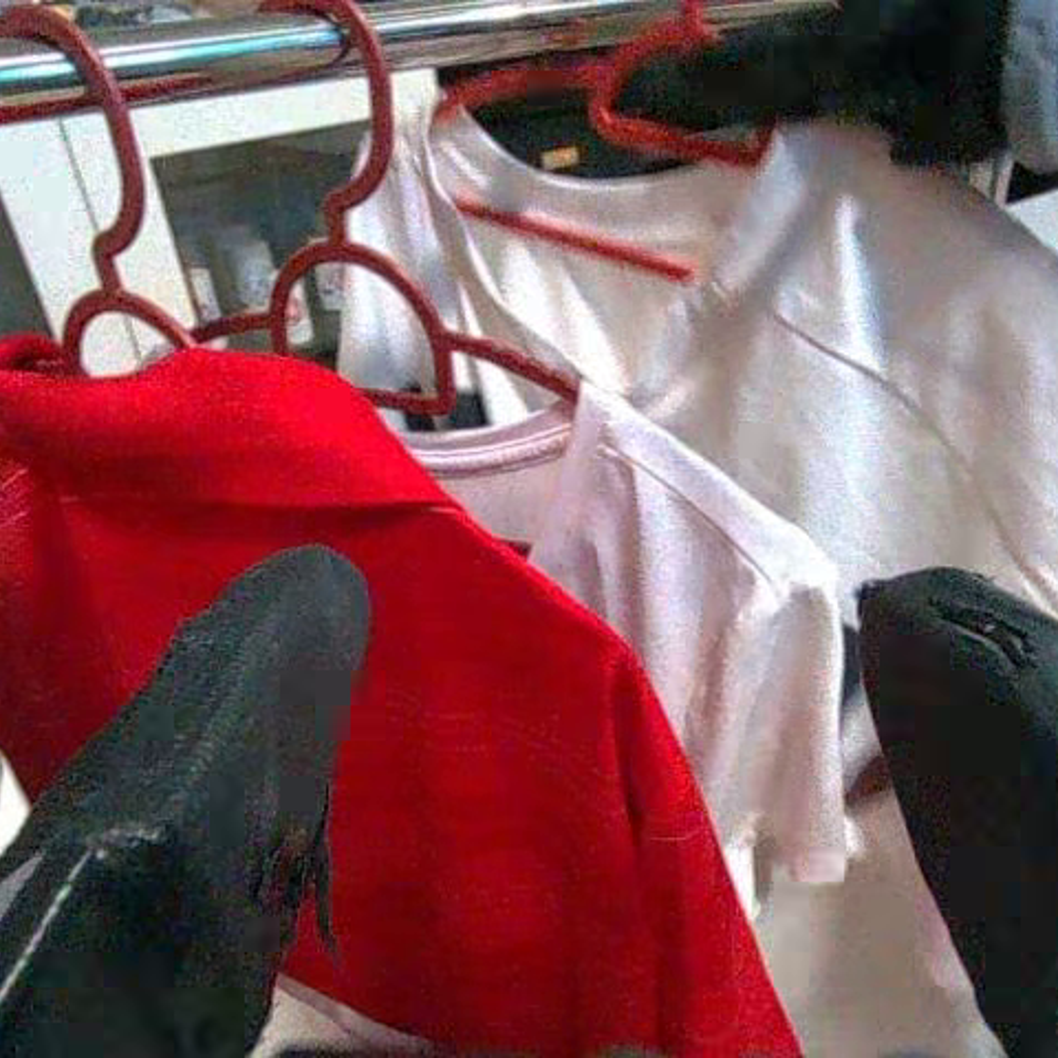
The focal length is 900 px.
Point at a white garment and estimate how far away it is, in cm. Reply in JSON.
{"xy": [719, 594], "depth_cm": 30.6}
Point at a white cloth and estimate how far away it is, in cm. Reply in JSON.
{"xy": [887, 362], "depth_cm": 30.7}
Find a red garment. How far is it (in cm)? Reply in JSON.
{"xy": [534, 902], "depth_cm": 33.4}
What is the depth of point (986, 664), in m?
0.08
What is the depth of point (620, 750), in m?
0.28
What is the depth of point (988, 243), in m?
0.28
